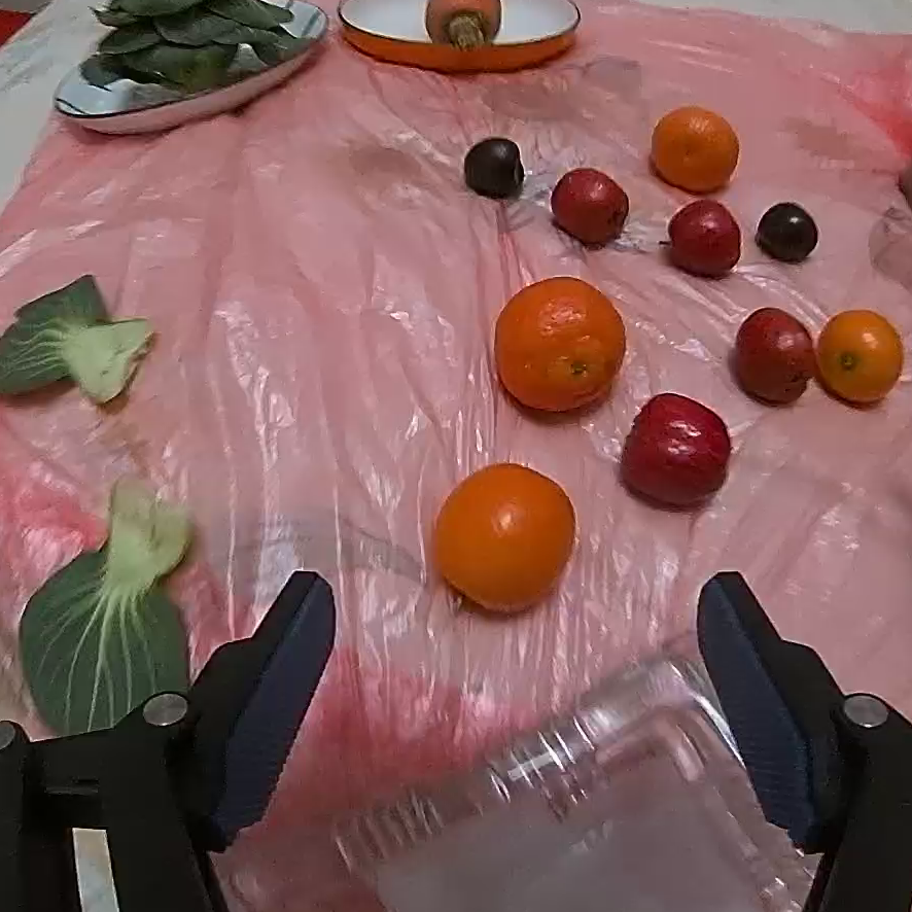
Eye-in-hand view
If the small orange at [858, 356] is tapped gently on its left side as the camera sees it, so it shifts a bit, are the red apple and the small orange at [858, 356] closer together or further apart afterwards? further apart
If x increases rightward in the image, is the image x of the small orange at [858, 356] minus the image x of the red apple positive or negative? positive
